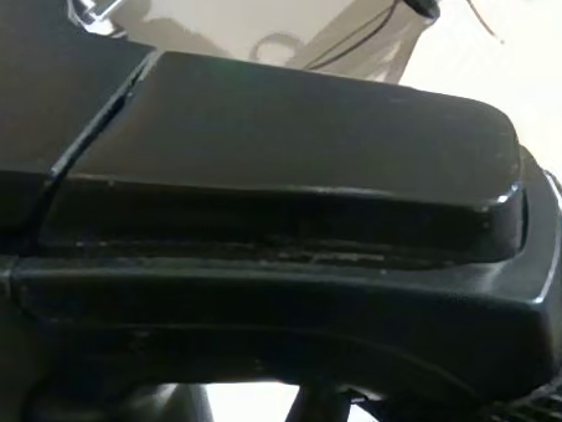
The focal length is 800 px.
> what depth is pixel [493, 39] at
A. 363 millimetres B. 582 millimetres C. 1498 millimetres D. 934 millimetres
C
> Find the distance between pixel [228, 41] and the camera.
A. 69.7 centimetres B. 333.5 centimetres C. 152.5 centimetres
C
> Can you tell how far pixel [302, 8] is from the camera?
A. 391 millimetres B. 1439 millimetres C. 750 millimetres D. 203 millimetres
B
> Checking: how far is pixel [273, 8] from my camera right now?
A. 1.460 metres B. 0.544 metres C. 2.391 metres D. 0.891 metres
A
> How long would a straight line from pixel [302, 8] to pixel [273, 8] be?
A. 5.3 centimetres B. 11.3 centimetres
A
